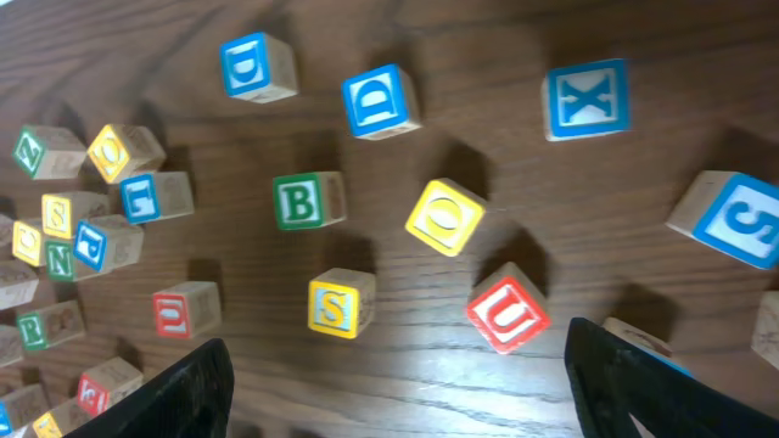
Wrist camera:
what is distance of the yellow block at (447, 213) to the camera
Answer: 19.4 centimetres
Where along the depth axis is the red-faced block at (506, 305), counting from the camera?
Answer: 19.0 centimetres
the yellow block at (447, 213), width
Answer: 3.0 centimetres
